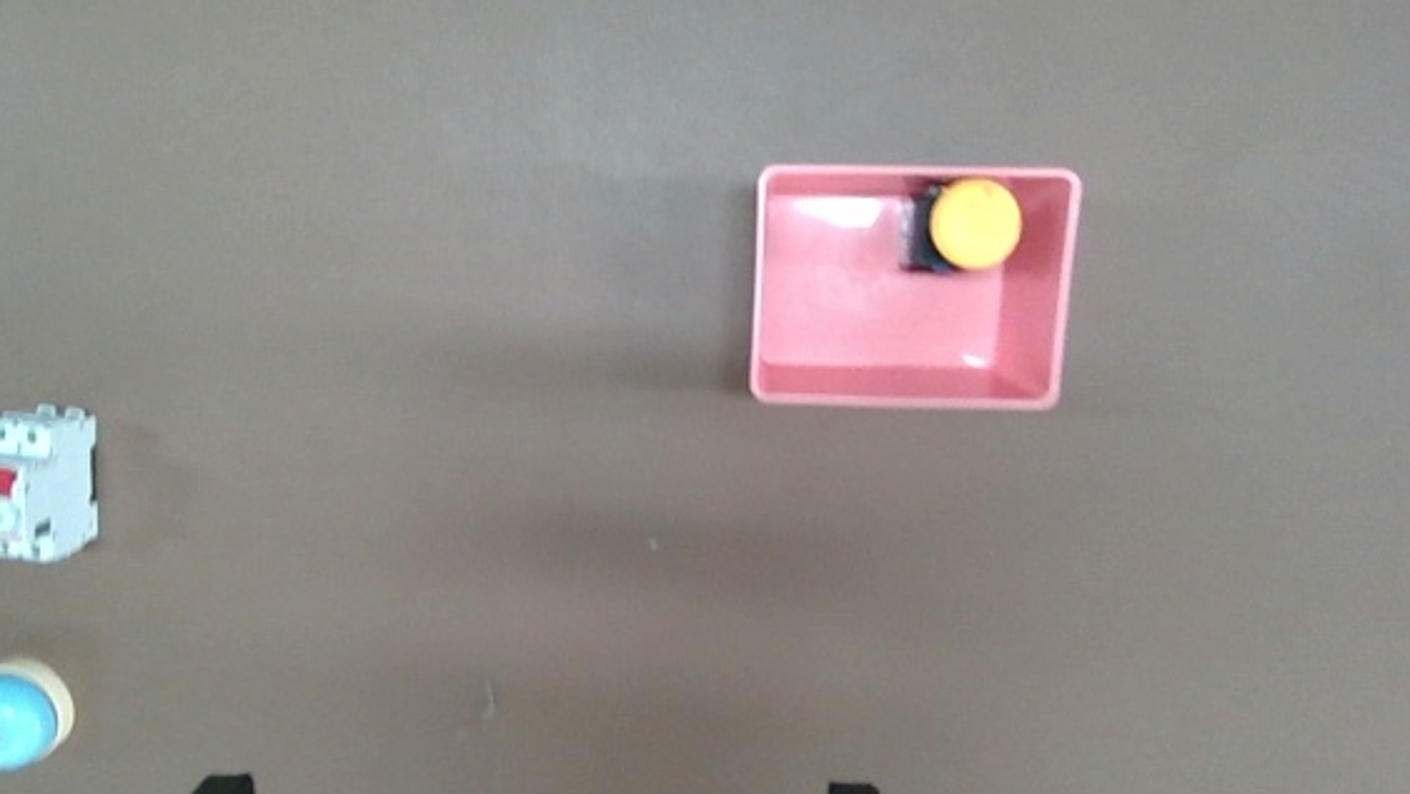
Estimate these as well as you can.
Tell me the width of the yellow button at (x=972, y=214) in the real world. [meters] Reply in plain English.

The yellow button at (x=972, y=214) is roughly 0.041 m across.

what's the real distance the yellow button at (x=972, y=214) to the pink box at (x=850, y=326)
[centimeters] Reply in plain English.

As the crow flies, the yellow button at (x=972, y=214) to the pink box at (x=850, y=326) is 9.1 cm.

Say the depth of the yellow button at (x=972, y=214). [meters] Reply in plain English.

The camera sees the yellow button at (x=972, y=214) at a depth of 0.448 m.

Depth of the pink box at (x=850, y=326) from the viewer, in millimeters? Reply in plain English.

Relative to the camera, the pink box at (x=850, y=326) sits at a depth of 516 mm.

